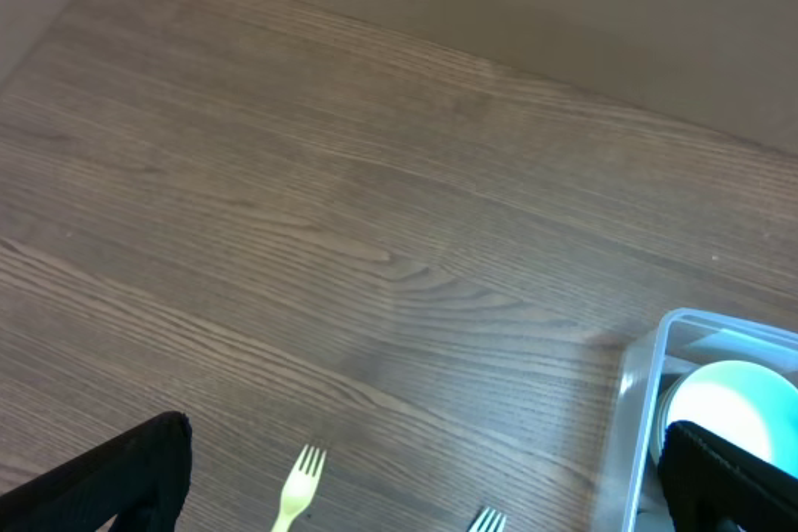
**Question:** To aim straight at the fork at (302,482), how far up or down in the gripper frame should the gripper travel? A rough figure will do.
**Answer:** 264 mm down

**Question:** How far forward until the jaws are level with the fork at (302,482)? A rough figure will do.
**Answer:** 207 mm

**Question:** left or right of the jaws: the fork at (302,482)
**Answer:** Left

